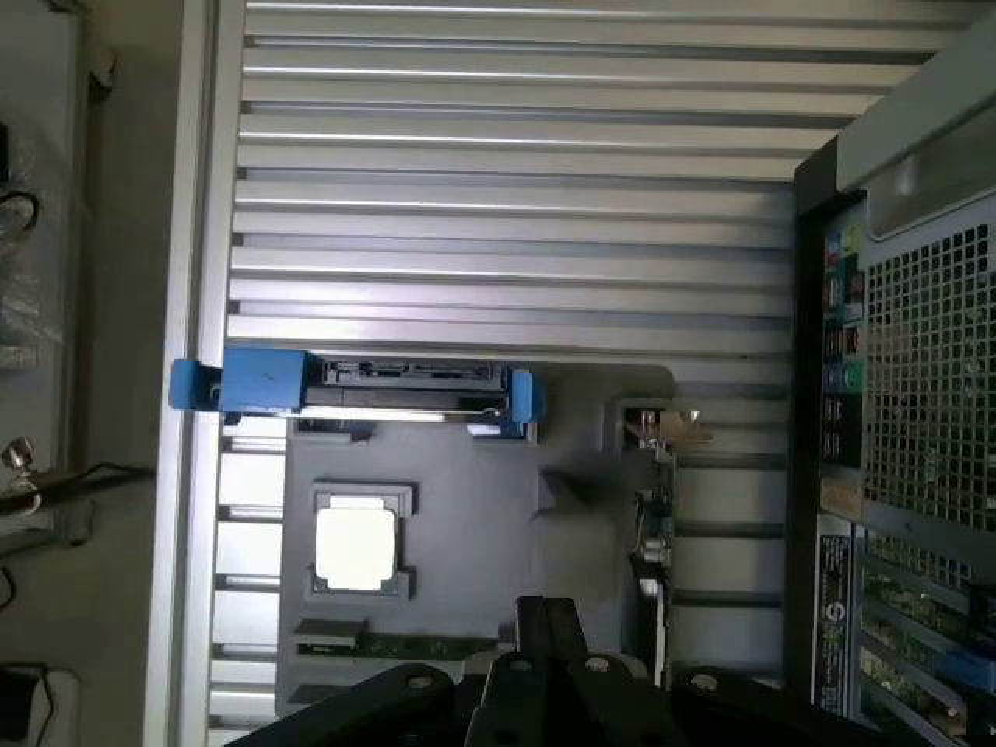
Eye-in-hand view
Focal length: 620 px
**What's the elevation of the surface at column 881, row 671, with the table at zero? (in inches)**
Its height is 1.1 in.

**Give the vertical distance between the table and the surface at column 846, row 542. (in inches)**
Its height is 0.8 in.

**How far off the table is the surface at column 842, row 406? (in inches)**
Its height is 1.6 in.

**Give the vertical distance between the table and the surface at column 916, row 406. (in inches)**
It's 3.8 in up.

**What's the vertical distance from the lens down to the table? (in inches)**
It's 14.0 in up.

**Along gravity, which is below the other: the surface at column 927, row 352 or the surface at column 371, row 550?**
It's the surface at column 371, row 550.

